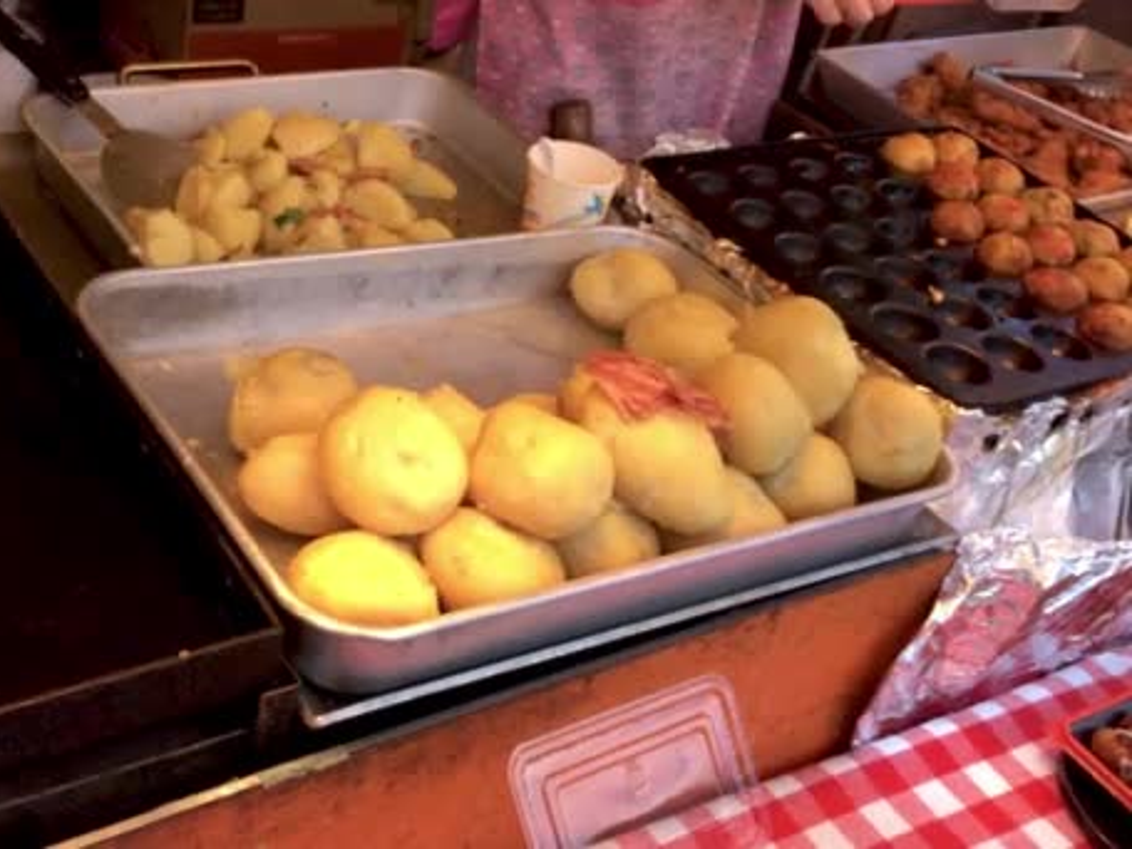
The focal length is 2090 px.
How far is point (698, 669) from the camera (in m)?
1.092
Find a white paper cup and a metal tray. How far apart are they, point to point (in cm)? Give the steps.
White paper cup: pixel (569, 184), depth: about 132.7 cm
Metal tray: pixel (428, 341), depth: about 124.4 cm
Offset across the image: about 13.8 cm
Depth offset = 132.7 - 124.4 = 8.3 cm
Straight-line distance = sqrt(offset across the image^2 + depth offset^2) = sqrt(13.8^2 + 8.3^2) = 16.1 cm
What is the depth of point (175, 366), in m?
1.177
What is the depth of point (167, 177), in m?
1.307
